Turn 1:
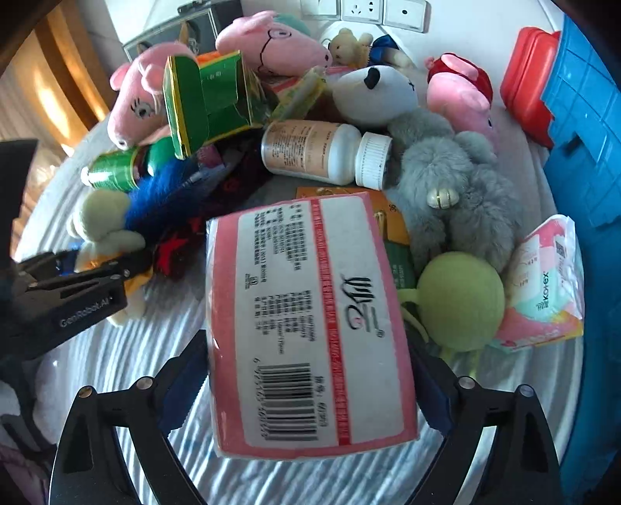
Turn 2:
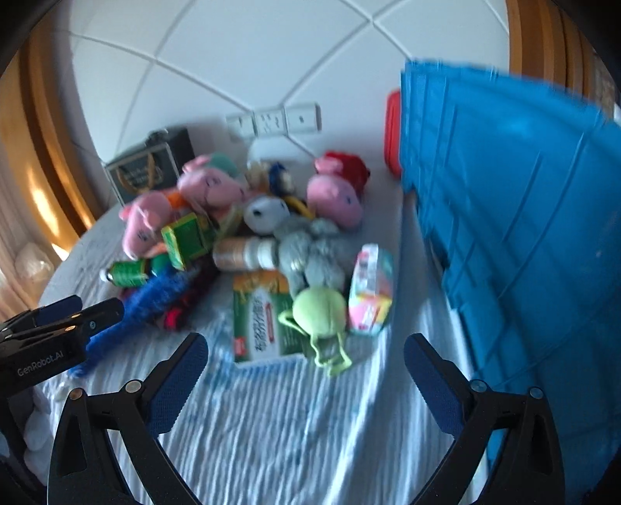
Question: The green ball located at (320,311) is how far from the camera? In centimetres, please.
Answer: The depth is 27.3 cm.

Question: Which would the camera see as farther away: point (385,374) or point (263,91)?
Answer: Looks like point (263,91).

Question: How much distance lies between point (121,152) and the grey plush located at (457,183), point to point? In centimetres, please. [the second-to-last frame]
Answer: Around 29.5 cm, point to point.

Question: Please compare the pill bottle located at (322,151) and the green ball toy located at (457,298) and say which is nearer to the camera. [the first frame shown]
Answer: I'd say the green ball toy.

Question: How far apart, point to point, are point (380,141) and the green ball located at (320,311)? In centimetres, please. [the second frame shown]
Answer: That's roughly 56.2 cm.

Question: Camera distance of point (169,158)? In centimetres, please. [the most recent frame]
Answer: It's roughly 51.6 cm from the lens.

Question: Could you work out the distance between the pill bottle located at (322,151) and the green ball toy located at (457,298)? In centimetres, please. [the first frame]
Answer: Around 13.1 cm.

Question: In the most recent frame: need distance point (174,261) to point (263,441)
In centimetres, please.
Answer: My estimate is 23.8 cm.

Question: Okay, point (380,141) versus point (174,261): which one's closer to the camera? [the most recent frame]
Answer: Point (174,261) is the nearer one.

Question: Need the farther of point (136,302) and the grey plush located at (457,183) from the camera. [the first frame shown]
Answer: The more distant is point (136,302).

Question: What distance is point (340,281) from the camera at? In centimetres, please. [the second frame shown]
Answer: Looks like 29.3 cm.

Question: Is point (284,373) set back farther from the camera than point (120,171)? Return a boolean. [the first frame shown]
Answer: False

